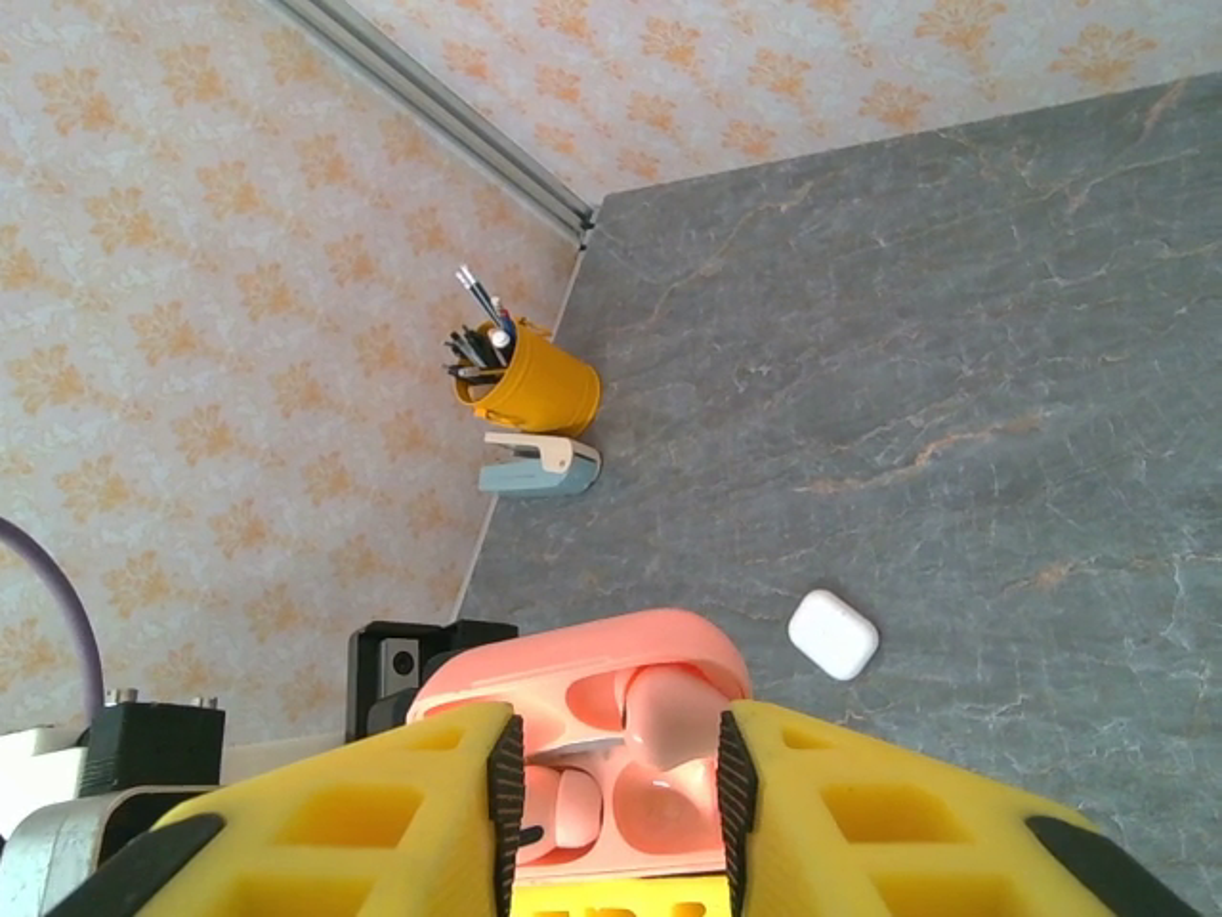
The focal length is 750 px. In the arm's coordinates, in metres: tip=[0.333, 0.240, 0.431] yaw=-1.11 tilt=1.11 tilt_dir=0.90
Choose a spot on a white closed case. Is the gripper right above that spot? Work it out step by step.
White closed case: at (835, 635)
Spot straight below the gripper: (708, 747)
Offset right in the image ≈ -0.149 m (as if seen from straight overhead; perspective puts the point's pixel right of the landing spot)
Offset up in the image ≈ 0.114 m
Image right, in the arm's axes = (cos(yaw), sin(yaw)) = (cos(-1.11), sin(-1.11)) = (0.445, -0.896)
Image up, in the arm's axes = (-sin(yaw), cos(yaw)) = (0.896, 0.445)
Move = offset right * image right + offset up * image up = -0.149 * (0.445, -0.896) + 0.114 * (0.896, 0.445) = (0.036, 0.184) m
Target = tip + move = (0.333, 0.240) + (0.036, 0.184) = (0.369, 0.424) m
Distance to move = sqrt(0.036^2 + 0.184^2) = 0.187 m
Lined up (within 0.02 m)? 0.187 >= 0.02, so no
